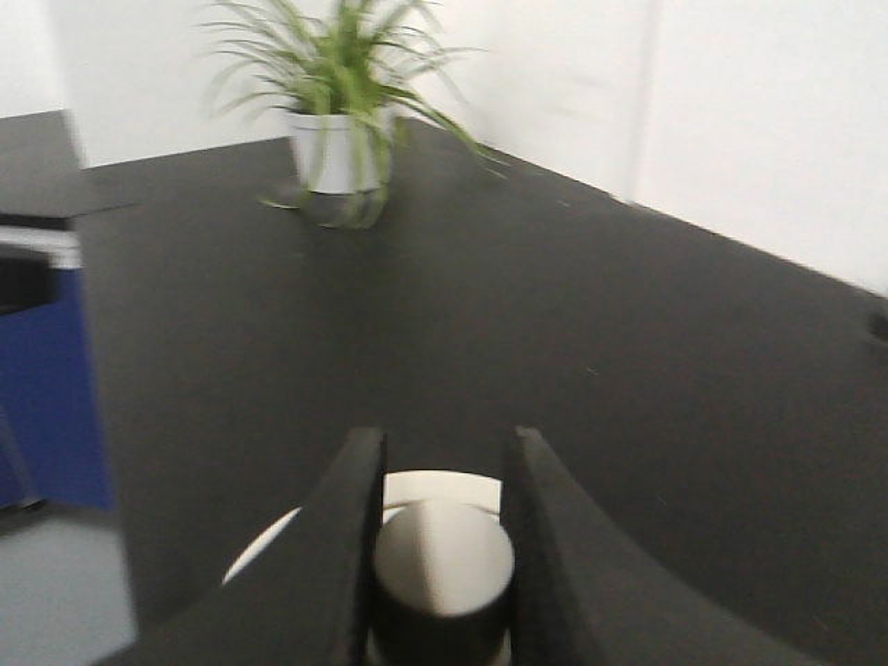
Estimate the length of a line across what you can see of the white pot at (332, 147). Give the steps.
Real span ≈ 12.6 cm
Edges: (327, 116), (340, 192)
Apparent span = √((340 - 327)² + (192 - 116)²) = 77 px
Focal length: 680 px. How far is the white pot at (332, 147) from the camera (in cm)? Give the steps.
Distance from the camera = focal length · real span / apparent span = 680 · 12.6 / 77 = 111.3 cm
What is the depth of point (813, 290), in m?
0.74
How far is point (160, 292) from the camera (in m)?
0.81
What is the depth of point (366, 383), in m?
0.62
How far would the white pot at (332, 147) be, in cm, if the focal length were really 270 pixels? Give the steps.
Distance from the camera = focal length · real span / apparent span = 270 · 12.6 / 77 = 44.2 cm
